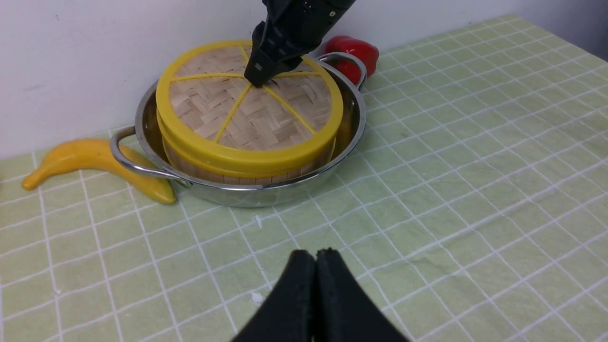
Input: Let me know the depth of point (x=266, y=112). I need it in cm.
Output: 47.8 centimeters
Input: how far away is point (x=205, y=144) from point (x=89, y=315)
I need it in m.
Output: 0.194 meters
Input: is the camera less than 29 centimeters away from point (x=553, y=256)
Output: No
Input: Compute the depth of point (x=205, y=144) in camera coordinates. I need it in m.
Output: 0.442 meters
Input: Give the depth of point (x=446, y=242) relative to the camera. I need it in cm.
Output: 48.1 centimeters
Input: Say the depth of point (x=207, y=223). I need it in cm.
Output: 47.9 centimeters
